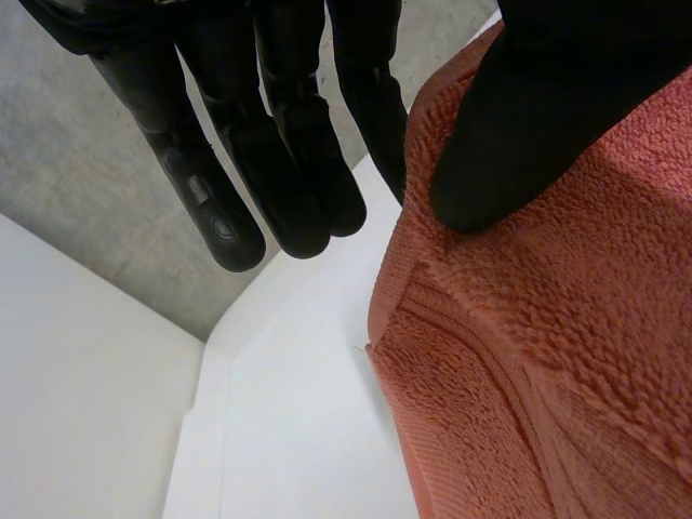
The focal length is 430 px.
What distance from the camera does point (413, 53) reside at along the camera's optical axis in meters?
0.515

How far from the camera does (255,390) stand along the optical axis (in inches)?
13.26

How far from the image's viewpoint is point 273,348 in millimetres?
364

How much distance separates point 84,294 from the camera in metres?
0.467

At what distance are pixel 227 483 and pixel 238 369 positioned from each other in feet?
0.416

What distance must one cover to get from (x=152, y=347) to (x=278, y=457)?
28.8cm

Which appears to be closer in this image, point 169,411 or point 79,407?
point 79,407

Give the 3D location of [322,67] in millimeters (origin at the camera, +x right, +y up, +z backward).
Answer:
(-29, 231, -498)

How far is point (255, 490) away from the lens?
25.1 cm

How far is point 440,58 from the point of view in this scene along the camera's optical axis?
523 millimetres

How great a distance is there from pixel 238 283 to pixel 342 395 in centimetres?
35.3

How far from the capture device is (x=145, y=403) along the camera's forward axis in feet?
1.341

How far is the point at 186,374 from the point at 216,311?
10.9cm

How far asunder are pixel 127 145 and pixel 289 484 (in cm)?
42.2

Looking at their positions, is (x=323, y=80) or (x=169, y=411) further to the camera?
(x=323, y=80)

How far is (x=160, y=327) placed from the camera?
52.3 cm

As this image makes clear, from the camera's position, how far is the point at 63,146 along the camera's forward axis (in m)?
0.470

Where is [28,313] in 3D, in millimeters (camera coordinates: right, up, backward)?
(-297, -47, -393)

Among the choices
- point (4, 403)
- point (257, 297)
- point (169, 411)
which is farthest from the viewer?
point (257, 297)

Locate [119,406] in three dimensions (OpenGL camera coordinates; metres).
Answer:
(-0.209, -0.131, -0.386)

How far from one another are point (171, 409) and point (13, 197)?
0.304m

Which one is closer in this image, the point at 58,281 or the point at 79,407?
the point at 79,407

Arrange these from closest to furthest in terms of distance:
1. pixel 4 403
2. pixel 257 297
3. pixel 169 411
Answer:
1. pixel 4 403
2. pixel 169 411
3. pixel 257 297
